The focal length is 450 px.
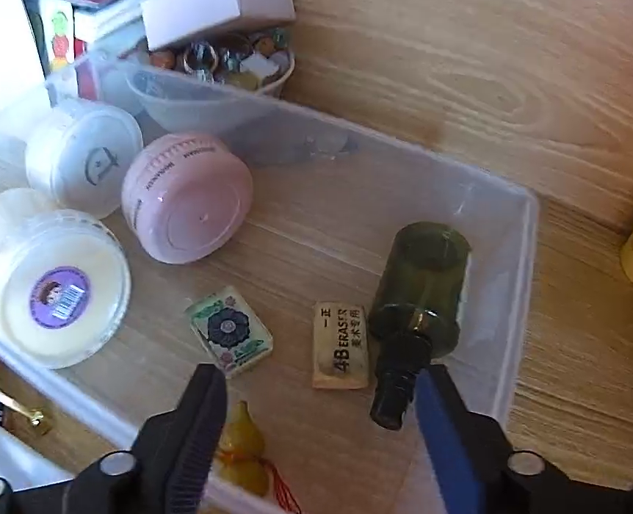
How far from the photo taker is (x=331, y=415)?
18.7 cm

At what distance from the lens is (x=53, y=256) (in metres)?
0.15

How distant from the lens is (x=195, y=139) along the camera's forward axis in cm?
19.2

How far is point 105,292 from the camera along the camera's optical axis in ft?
0.58

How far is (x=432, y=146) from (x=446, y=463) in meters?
0.26

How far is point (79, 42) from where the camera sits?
22.7 cm

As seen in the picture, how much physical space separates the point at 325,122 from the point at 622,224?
0.24m

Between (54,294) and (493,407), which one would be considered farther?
(54,294)

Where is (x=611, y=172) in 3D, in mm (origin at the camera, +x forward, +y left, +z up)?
(262, -203, 59)

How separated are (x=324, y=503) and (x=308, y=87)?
0.885 ft

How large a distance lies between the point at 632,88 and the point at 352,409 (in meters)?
0.25

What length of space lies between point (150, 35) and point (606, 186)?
320 millimetres

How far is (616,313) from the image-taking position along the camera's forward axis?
0.778 feet

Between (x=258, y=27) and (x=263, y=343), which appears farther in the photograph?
(x=258, y=27)

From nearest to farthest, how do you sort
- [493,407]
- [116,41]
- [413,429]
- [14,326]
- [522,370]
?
[493,407] < [14,326] < [413,429] < [522,370] < [116,41]

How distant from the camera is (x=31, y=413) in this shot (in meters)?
0.17

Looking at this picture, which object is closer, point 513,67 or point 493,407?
point 493,407

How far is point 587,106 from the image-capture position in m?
0.24

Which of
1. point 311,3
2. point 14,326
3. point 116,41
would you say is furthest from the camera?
point 311,3

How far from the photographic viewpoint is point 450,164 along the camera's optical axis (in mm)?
189

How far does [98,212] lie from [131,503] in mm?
198

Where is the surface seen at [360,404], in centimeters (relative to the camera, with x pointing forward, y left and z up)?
(19.2, -1.9, -6.5)

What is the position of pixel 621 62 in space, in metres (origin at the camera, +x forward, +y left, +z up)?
(0.211, -0.184, 0.119)
